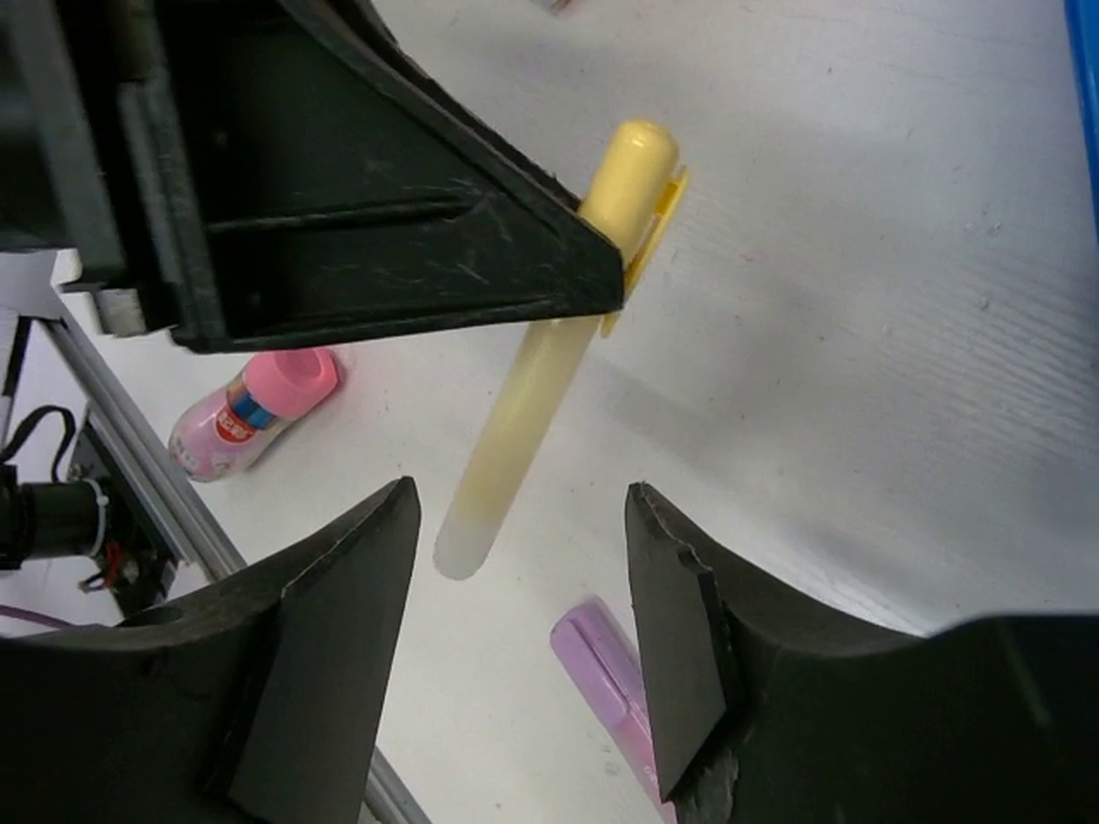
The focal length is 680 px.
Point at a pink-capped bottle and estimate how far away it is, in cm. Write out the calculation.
Pixel: (224, 433)
Edge pixels: (232, 382), (276, 434)
Span in pixels = √((276 - 232)² + (434 - 382)²) = 68 px
Actual span ≈ 3.8 cm
Depth = focal length × actual span / span in pixels = 680 × 3.8 / 68 = 38.0 cm
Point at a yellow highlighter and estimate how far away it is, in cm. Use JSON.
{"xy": [636, 189], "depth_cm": 13.4}
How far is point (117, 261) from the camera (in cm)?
12.3
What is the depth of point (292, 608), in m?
0.079
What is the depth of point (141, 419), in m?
0.567
